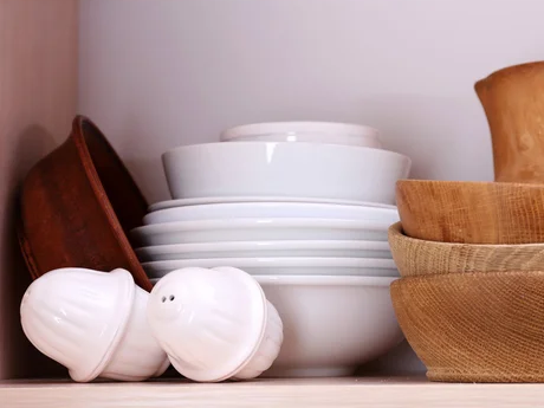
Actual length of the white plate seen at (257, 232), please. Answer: Roughly 18.4 cm.
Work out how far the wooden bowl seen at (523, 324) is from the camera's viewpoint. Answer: The wooden bowl seen at (523, 324) sits about 94.5 cm away.
